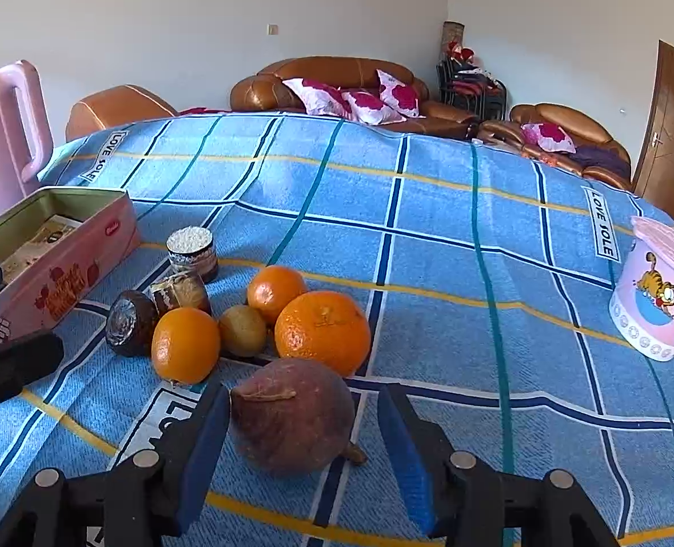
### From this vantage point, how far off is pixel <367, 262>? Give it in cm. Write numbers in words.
twenty-six centimetres

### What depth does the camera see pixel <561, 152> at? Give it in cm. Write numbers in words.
two hundred fifty-three centimetres

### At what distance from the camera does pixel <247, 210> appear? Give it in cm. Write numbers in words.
thirty-one centimetres

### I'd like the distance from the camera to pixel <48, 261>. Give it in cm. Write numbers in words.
seventeen centimetres

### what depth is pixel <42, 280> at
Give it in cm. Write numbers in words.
seventeen centimetres

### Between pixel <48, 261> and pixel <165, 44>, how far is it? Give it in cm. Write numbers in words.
two hundred forty-one centimetres

